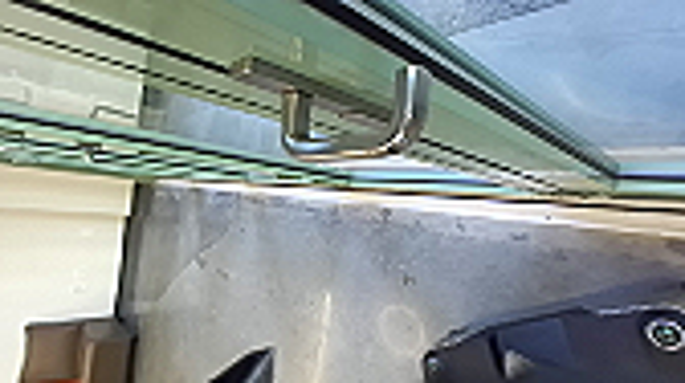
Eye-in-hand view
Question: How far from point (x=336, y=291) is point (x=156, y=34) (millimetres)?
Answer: 1626 millimetres or so.

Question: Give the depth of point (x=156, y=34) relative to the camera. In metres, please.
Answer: The camera is 0.249 metres from point (x=156, y=34).

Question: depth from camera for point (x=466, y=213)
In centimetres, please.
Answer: Depth: 132.4 centimetres.

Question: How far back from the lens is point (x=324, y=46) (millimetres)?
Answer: Roughly 248 millimetres.

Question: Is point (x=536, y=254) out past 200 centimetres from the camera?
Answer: no

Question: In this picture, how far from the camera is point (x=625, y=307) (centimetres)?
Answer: Close to 77.0 centimetres.

